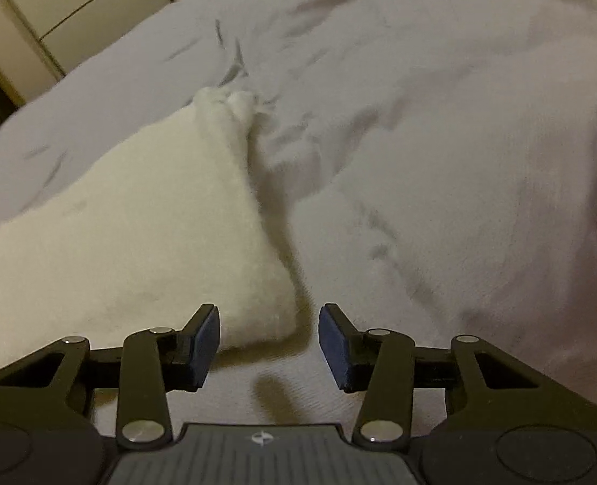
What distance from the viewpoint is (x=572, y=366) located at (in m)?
0.16

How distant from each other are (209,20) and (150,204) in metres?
0.53

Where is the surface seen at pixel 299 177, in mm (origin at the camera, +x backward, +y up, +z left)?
(-269, 43, -1)

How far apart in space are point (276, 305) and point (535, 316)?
13.5 cm

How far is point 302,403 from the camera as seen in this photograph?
18.3 cm

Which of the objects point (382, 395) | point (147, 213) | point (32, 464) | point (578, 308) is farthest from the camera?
point (147, 213)

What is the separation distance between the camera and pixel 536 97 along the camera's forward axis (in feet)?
0.77

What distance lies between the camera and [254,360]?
0.20 meters

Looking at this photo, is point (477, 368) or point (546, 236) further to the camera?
point (546, 236)

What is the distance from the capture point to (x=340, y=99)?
316mm

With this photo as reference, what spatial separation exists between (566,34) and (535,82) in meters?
0.10

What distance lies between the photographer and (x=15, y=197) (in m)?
0.52

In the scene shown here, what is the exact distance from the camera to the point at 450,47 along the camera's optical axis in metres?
0.30

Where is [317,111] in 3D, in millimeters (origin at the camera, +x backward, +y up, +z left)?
(-322, 107, -16)

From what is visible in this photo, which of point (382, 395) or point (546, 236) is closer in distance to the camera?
point (382, 395)

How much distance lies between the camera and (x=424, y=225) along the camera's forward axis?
0.21 meters

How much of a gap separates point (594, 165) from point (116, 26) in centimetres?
220.7

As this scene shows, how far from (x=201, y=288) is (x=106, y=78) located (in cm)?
72.4

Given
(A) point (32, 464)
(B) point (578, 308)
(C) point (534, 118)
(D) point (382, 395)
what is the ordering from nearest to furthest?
(A) point (32, 464) < (D) point (382, 395) < (B) point (578, 308) < (C) point (534, 118)

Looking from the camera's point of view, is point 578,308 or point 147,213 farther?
point 147,213

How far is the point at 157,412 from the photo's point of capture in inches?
2.48

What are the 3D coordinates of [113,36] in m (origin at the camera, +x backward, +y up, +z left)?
(-1.773, 1.083, 0.962)

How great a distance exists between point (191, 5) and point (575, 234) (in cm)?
93.0
